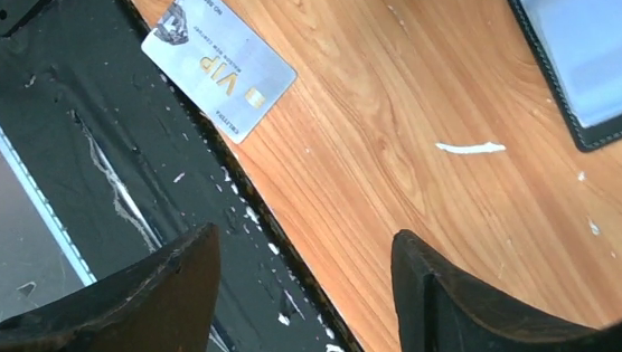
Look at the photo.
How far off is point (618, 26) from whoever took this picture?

21.0 centimeters

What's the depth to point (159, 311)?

9.6 centimeters

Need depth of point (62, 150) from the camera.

30.7 centimeters

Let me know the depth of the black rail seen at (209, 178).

28.5 centimeters

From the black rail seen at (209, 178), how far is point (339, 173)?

7.9 centimeters

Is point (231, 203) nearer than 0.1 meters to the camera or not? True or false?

False

